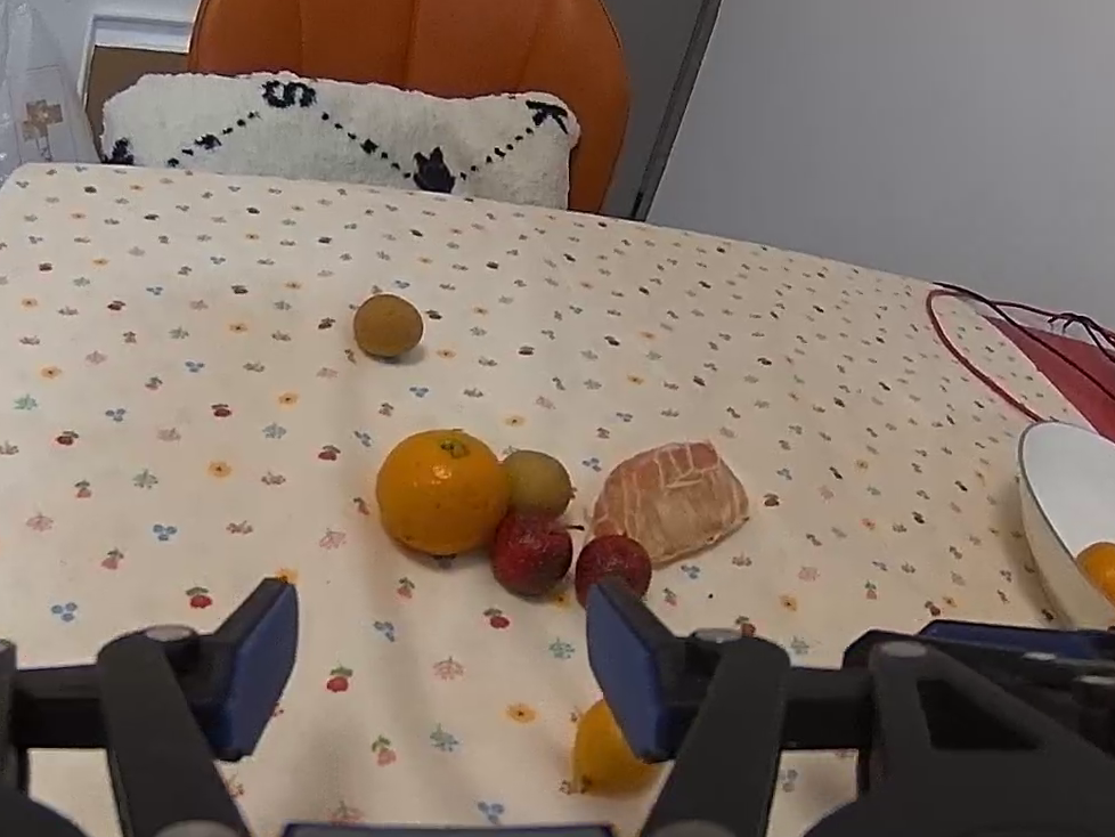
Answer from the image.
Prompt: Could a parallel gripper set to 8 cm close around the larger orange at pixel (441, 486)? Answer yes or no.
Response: Yes.

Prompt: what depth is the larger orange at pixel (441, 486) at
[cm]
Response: 24.8

